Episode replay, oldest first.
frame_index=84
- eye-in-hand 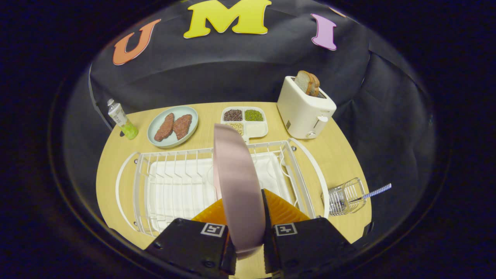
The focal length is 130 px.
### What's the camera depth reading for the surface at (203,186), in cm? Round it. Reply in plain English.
Depth: 29 cm.

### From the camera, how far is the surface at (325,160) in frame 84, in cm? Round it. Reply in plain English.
Roughly 38 cm.

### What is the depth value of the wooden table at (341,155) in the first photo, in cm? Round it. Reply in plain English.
I'd estimate 39 cm.

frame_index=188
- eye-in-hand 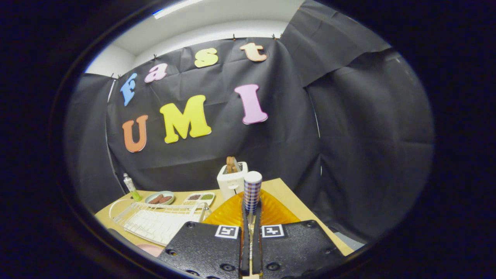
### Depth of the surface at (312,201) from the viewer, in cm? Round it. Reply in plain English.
Maybe 85 cm.

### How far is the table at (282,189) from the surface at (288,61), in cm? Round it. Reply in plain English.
Estimated: 103 cm.

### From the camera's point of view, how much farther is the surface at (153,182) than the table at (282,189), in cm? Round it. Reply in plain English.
15 cm farther.

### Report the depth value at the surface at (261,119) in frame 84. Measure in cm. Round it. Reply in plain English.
Approximately 46 cm.

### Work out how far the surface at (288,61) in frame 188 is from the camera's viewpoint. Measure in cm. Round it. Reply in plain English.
It's roughly 75 cm from the lens.

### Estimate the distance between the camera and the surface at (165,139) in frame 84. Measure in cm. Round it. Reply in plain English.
Around 37 cm.

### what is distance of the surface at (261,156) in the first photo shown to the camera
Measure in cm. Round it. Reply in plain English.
Roughly 36 cm from the viewpoint.

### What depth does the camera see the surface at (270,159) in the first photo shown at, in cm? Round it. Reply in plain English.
Depth: 36 cm.

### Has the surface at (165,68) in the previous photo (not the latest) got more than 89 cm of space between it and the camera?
nope

